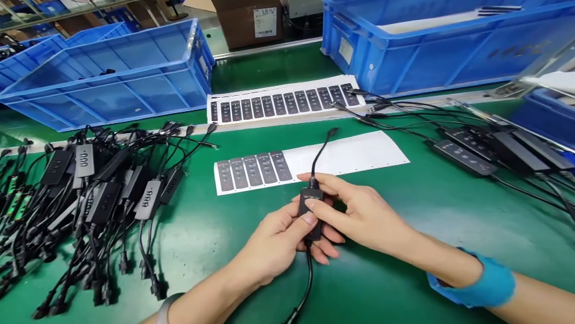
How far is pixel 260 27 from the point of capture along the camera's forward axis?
610mm

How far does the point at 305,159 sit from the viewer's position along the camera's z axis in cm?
36.9

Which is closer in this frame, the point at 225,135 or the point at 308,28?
the point at 225,135

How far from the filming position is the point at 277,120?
1.429 feet

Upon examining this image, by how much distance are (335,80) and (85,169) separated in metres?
0.54

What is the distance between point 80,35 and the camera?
95.4 cm

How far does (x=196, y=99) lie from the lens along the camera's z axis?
1.506ft

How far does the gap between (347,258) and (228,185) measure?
203mm

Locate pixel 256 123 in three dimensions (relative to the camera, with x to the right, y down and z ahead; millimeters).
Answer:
(-66, -107, 435)

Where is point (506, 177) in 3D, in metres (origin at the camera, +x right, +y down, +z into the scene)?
(0.285, 0.020, 0.360)

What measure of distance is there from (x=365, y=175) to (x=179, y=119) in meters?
0.49

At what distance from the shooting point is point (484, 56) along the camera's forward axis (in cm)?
41.0

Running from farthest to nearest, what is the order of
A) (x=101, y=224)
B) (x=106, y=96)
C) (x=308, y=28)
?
(x=308, y=28) > (x=106, y=96) > (x=101, y=224)

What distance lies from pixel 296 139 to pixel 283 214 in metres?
0.19

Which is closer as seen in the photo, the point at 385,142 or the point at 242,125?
the point at 385,142

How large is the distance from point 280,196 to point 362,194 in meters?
0.14

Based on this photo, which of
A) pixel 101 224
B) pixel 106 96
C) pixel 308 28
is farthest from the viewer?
pixel 308 28

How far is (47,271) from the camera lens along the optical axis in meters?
0.29

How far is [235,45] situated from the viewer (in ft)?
2.15

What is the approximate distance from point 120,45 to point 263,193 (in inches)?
29.15

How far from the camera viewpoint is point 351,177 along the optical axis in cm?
36.7

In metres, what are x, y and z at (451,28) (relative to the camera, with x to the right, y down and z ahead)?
(0.239, -0.263, 0.329)
